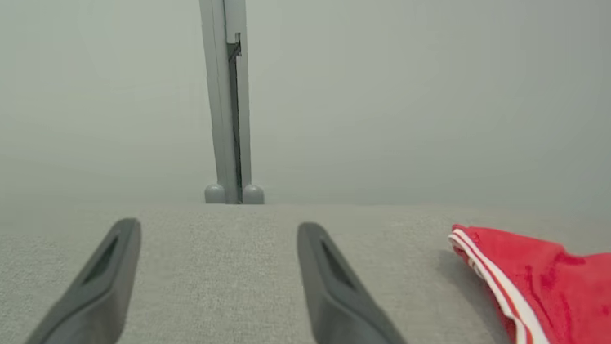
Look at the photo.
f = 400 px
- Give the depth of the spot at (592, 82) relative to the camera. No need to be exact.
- 65 cm
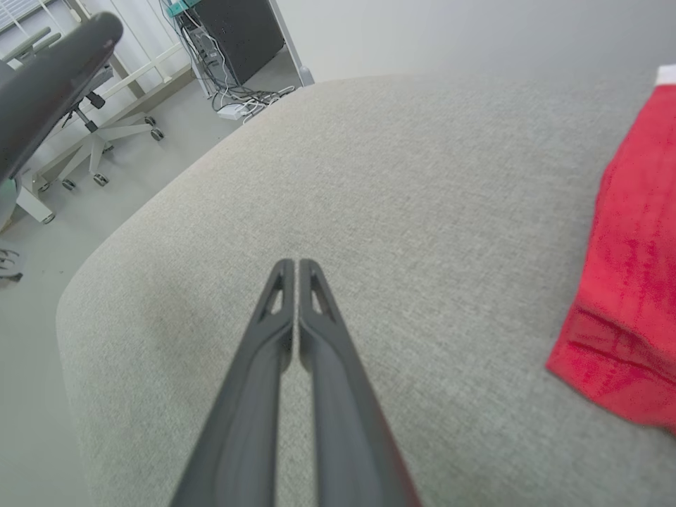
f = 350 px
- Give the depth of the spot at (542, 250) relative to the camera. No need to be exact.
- 18 cm
